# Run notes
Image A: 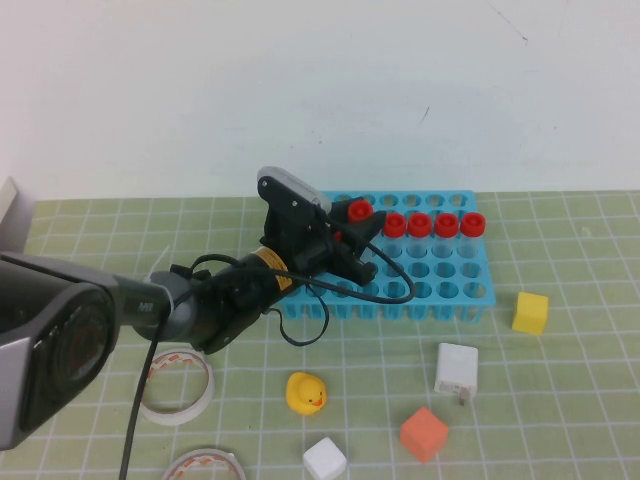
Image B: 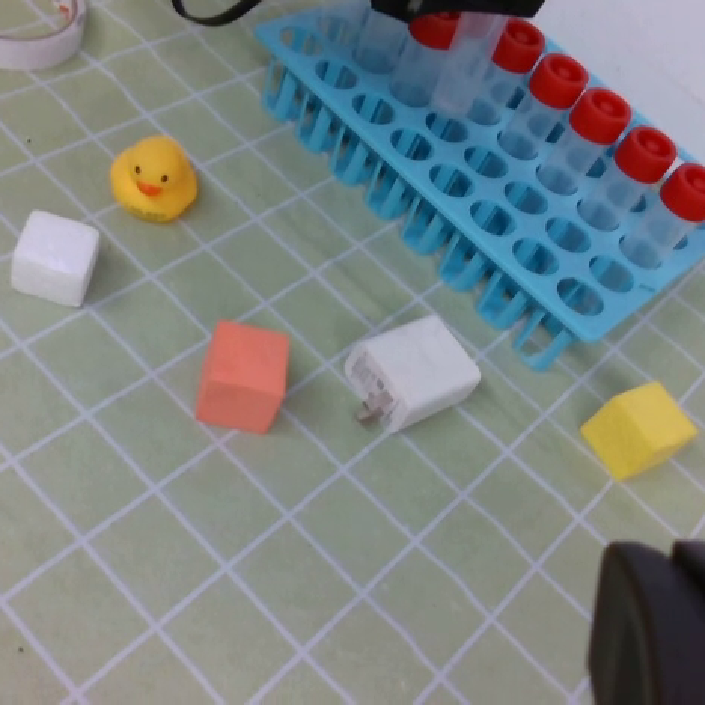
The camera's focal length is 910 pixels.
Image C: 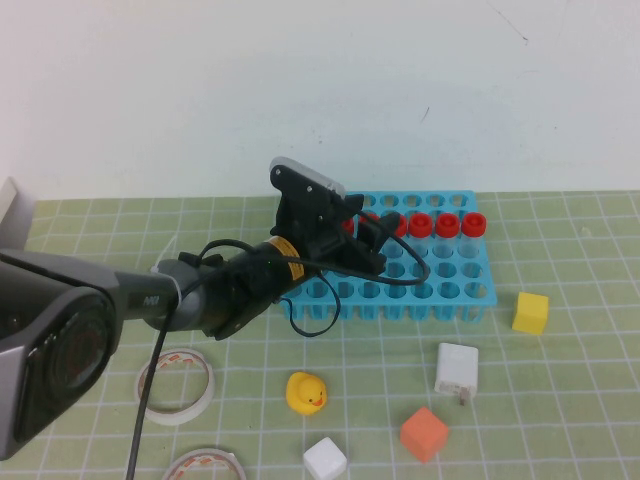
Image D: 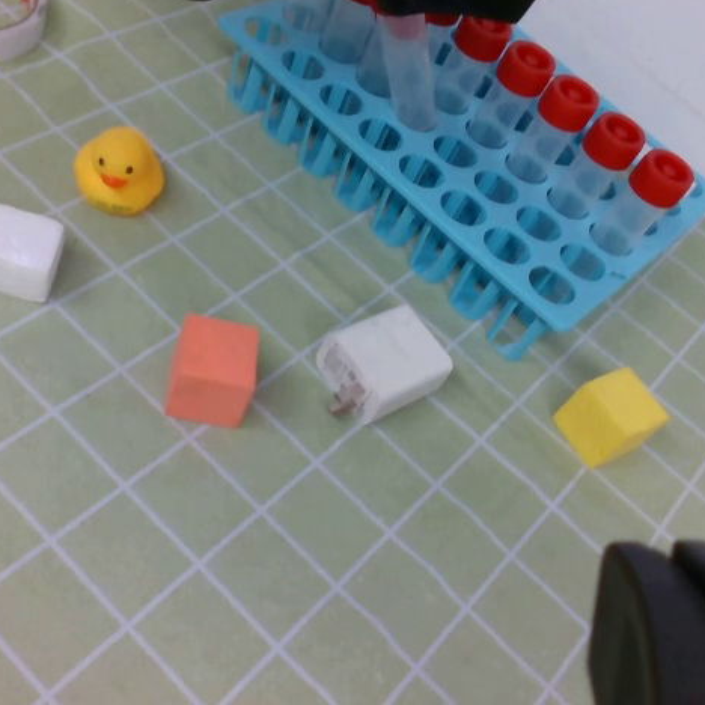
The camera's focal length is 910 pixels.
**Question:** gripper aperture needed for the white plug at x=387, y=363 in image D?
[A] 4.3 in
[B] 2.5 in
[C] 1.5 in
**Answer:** B

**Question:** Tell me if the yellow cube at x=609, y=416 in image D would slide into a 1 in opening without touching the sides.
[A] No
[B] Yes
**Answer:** A

